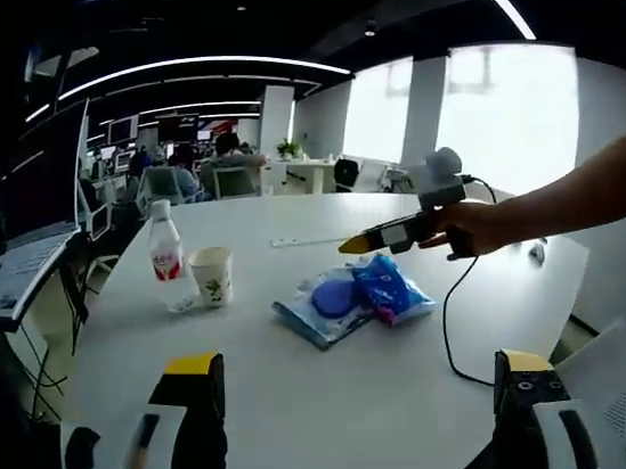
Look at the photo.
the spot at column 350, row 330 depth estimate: 32 cm.
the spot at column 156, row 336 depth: 29 cm.
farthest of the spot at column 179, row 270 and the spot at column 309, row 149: The spot at column 309, row 149.
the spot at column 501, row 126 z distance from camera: 180 cm.
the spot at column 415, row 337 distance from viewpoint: 31 cm.
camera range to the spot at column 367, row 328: 33 cm.
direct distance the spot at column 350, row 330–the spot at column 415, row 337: 10 cm.
